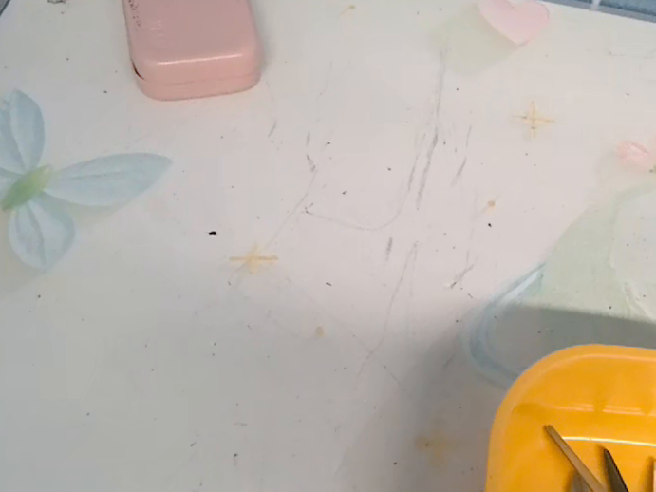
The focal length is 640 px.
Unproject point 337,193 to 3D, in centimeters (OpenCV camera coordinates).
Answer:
(1.0, -2.7, 38.2)

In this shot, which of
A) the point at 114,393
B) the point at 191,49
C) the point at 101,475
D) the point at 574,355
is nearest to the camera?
the point at 574,355

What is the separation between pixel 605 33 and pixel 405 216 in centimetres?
21.7

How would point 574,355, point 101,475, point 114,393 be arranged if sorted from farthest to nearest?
point 114,393, point 101,475, point 574,355

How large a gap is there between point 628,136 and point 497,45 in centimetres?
11.1

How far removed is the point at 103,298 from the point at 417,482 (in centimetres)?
17.8

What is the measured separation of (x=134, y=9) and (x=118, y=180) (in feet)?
0.329

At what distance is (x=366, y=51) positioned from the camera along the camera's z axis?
0.444 meters

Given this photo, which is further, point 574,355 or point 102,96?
point 102,96

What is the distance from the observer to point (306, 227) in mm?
371

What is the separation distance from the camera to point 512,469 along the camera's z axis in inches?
11.20

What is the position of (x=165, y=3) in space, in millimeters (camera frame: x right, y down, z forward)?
(-87, -132, 431)

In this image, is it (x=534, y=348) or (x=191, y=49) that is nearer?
(x=534, y=348)

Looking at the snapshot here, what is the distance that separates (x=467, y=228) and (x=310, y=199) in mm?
90

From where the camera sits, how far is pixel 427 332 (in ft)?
1.083

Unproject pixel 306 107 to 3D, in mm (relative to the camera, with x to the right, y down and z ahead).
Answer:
(-8, -78, 419)

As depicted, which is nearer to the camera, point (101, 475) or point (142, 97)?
point (101, 475)

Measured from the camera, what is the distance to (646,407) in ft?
0.872

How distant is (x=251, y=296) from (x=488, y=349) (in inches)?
4.91

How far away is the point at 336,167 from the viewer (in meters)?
0.393

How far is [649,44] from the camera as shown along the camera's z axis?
0.437m

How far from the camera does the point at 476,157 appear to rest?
0.390m

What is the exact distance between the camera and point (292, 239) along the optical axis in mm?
368
